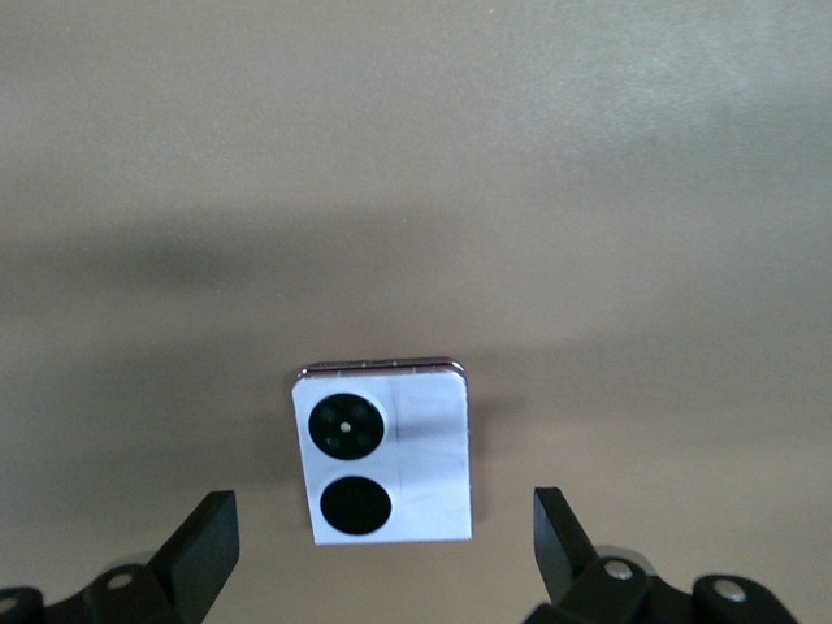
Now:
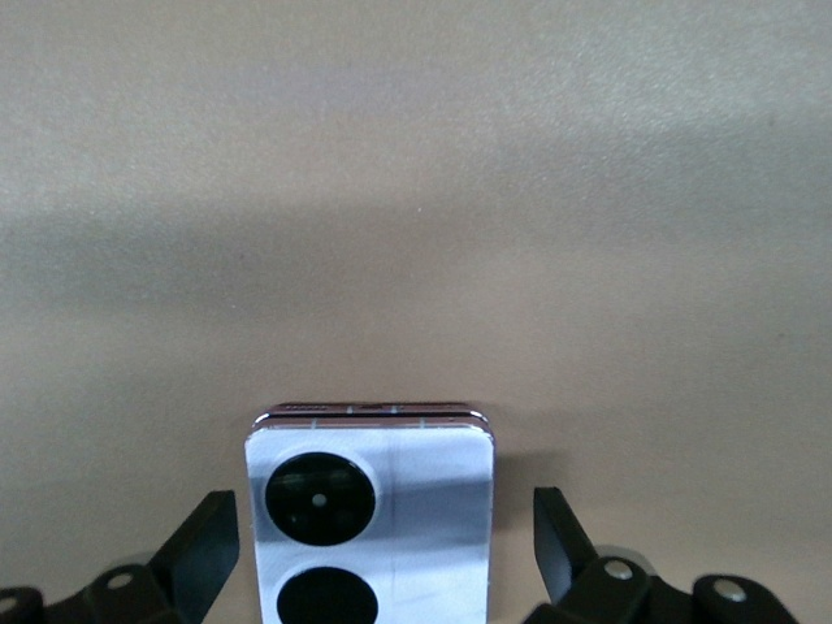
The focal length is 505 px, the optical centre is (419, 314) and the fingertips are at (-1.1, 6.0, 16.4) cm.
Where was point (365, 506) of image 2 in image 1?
[377, 429]
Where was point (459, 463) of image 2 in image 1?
[442, 398]
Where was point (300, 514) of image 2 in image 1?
[333, 437]
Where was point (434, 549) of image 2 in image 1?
[429, 462]
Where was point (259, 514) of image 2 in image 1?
[304, 439]
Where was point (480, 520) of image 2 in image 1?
[460, 441]
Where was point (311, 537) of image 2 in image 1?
[341, 454]
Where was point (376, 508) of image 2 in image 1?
[385, 432]
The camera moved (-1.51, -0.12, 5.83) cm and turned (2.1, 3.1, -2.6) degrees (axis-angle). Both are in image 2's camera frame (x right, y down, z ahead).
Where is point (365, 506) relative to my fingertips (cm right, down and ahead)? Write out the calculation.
In image 1: (377, 429)
Lens distortion: small
With the camera's turn undone = (377, 429) rotated by (-2.1, -3.1, 2.6) degrees = (343, 447)
Shift in y = 447 - 506 = -59 px
Pixels from centre = 447 - 314 = 133 px
Depth = (focal length * move down - pixels from centre * move ahead) / shift = (505 * (-0.12) - 133 * 5.83) / (-59) = (-60.6 - 775.39) / (-59) = -835.99 / (-59) = 14.2 cm
Right of the camera = (x - centre x) * depth / focal length = (365 - 419) * 14.2 / 505 = -1.5 cm
Down from the camera = (y - centre y) * depth / focal length = (506 - 314) * 14.2 / 505 = 5.4 cm
From the fingertips = (right, down, depth) - fingertips = (-1.5, 5.4, 14.2) - (-1.1, 6.0, 16.4) = (-0.4, -0.6, -2.2) cm
Would closing now pinch that exact spot? yes
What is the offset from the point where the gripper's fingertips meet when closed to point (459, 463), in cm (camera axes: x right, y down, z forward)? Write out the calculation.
In image 1: (442, 398)
Lens distortion: small
With the camera's turn undone = (442, 398) rotated by (-2.1, -3.1, 2.6) degrees = (410, 417)
Shift in x = 410 - 459 = -49 px
Pixels from centre = 410 - 419 = -9 px
Depth = (focal length * move right - pixels from centre * move ahead) / shift = (505 * (-1.51) - (-9) * 5.83) / (-49) = (-762.55 - (-52.47)) / (-49) = -710.08 / (-49) = 14.5 cm
Right of the camera = (x - centre x) * depth / focal length = (459 - 419) * 14.5 / 505 = 1.1 cm
Down from the camera = (y - centre y) * depth / focal length = (463 - 314) * 14.5 / 505 = 4.3 cm
From the fingertips = (right, down, depth) - fingertips = (1.1, 4.3, 14.5) - (-1.1, 6.0, 16.4) = (2.2, -1.7, -1.9) cm
Would closing now pinch that exact spot? no
